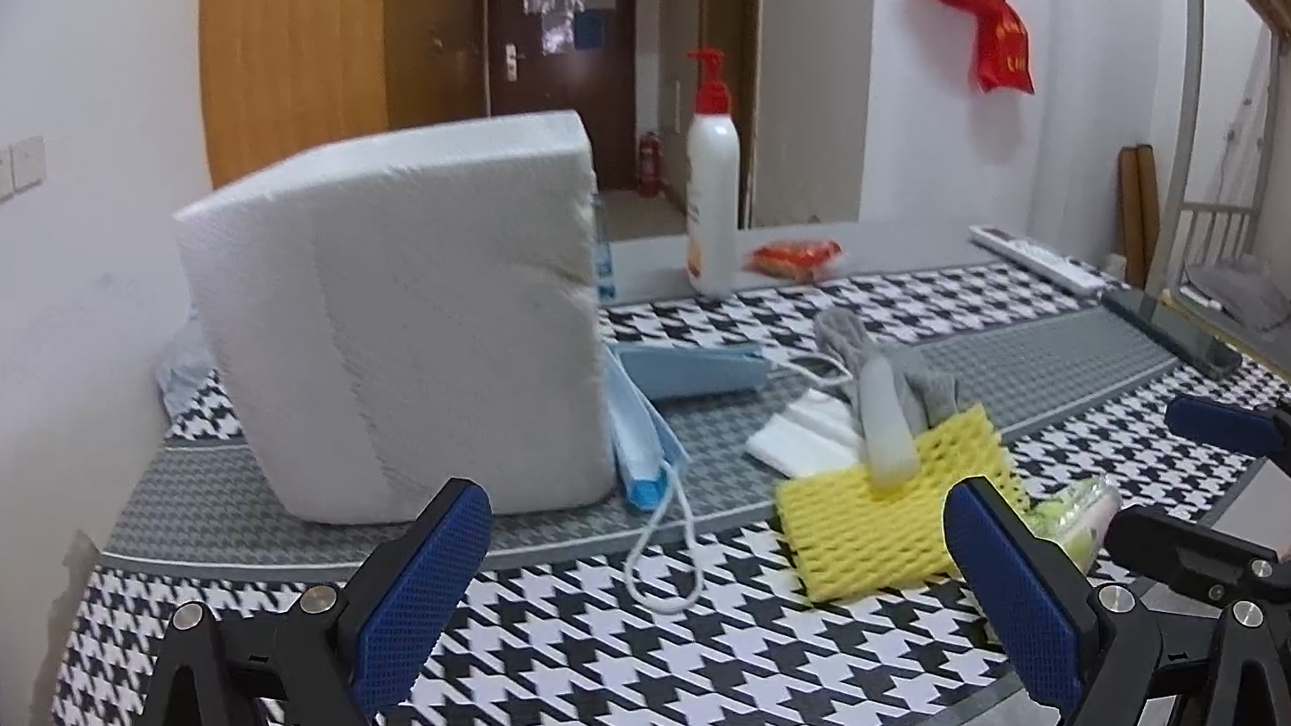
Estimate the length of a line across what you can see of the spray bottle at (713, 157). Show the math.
Actual size ≈ 19.9 cm
Opposite edges: (712, 296), (714, 49)
Size in the image = √((714 − 712)² + (296 − 49)²) = 247 px
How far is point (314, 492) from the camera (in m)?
0.19
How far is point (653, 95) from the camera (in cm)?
366.3
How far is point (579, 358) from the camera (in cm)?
21.0
